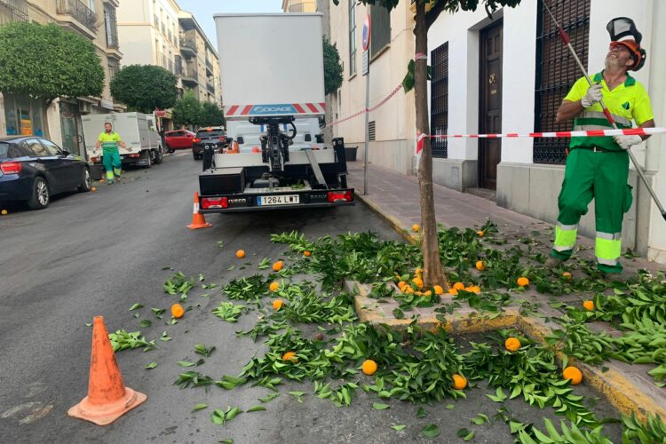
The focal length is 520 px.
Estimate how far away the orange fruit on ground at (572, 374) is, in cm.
295.7
